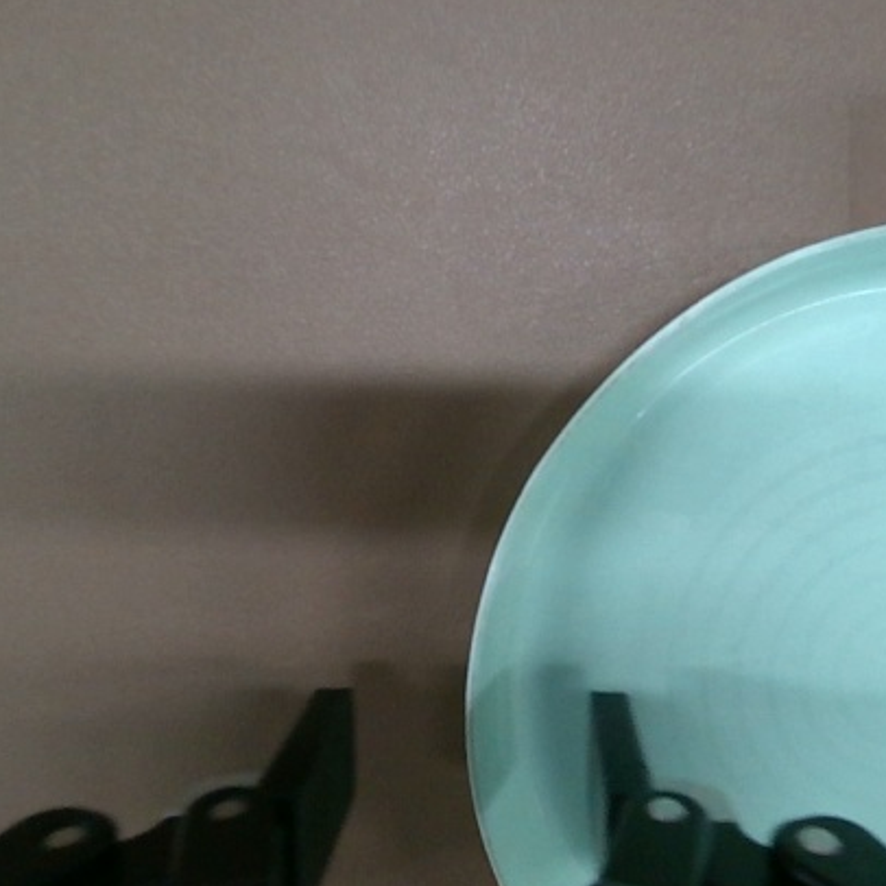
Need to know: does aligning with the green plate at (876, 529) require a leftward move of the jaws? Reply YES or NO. NO
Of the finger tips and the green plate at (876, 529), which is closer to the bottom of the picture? the finger tips
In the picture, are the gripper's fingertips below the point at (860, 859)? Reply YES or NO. NO
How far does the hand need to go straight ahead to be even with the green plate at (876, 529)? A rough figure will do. 1 centimetre
